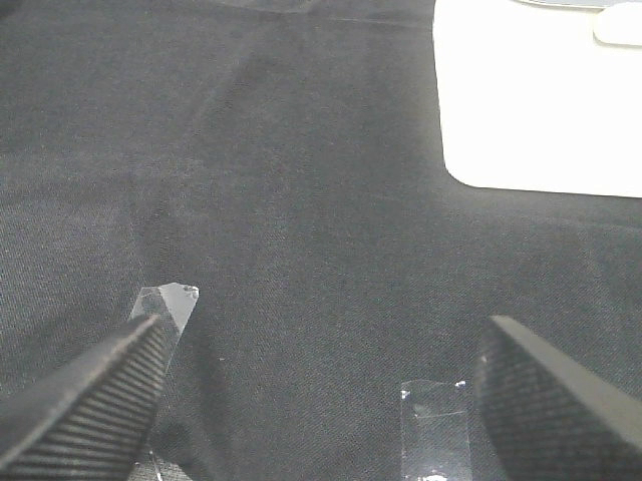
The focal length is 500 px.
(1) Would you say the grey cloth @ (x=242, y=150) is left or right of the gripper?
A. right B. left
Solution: B
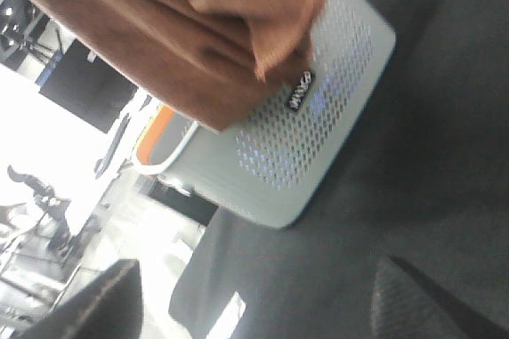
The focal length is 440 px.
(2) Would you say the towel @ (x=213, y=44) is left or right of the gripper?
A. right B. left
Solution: B
